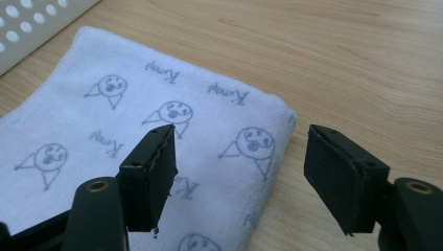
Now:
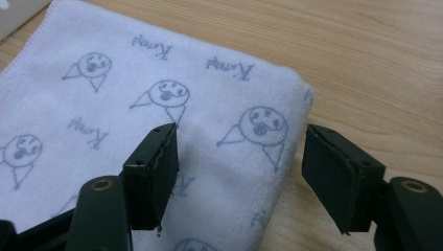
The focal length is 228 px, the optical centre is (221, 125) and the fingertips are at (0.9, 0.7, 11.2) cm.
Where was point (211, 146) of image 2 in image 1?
[214, 157]
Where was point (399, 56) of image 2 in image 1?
[369, 85]
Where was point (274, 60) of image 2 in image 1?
[265, 86]
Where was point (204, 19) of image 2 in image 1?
[206, 46]
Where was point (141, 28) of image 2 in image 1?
[153, 56]
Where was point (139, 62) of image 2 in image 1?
[151, 84]
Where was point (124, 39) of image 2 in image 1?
[139, 64]
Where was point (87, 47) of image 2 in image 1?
[106, 70]
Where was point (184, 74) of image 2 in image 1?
[189, 96]
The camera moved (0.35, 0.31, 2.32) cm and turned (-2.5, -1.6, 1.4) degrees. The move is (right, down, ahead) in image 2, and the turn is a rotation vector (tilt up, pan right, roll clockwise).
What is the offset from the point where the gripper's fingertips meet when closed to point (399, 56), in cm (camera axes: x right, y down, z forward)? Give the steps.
In image 1: (369, 85)
Lens distortion: small
With the camera's turn undone = (369, 85) rotated by (2.5, 1.6, -1.4) degrees = (378, 70)
Parallax in x = 378 − 399 = -21 px
Pixels from centre = 378 − 221 = 157 px
Depth = (focal length × move right − pixels from centre × move ahead) / parallax = (228 × 0.35 − 157 × 2.32) / (-21) = (79.8 − 364.24) / (-21) = -284.44 / (-21) = 13.5 cm
Right of the camera ≈ 10.7 cm
Down from the camera ≈ -4.1 cm
Offset = (right, down, depth) − fingertips = (10.7, -4.1, 13.5) − (0.9, 0.7, 11.2) = (9.8, -4.8, 2.3) cm
If I closed now, would that point be between the fingertips? no
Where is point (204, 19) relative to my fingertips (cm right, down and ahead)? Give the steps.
In image 1: (206, 46)
Lens distortion: small
With the camera's turn undone = (206, 46) rotated by (2.5, 1.6, -1.4) degrees = (210, 35)
Parallax in y = 35 − 19 = 16 px
Pixels from centre = 35 − 125 = -90 px
Depth = (focal length × move down − pixels from centre × move ahead) / parallax = (228 × 0.31 − (-90) × 2.32) / 16 = (70.68 − (-208.8)) / 16 = 279.48 / 16 = 17.5 cm
Right of the camera = (x − centre x) × depth / focal length = (204 − 221) × 17.5 / 228 = -1.3 cm
Down from the camera = (y − centre y) × depth / focal length = (19 − 125) × 17.5 / 228 = -8.1 cm
Offset = (right, down, depth) − fingertips = (-1.3, -8.1, 17.5) − (0.9, 0.7, 11.2) = (-2.2, -8.8, 6.3) cm
If I closed now, would that point be between the fingertips? no
